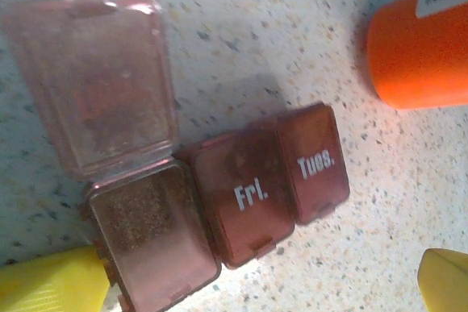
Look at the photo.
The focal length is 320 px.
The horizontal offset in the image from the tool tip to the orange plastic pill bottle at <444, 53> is 6.8 cm right.
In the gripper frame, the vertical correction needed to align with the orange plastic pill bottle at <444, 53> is 5.2 cm up.
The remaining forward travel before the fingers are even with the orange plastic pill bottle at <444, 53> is 5.6 cm.
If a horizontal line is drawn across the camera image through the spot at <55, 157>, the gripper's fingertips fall below it.
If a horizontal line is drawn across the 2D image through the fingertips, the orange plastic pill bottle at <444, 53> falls above it.
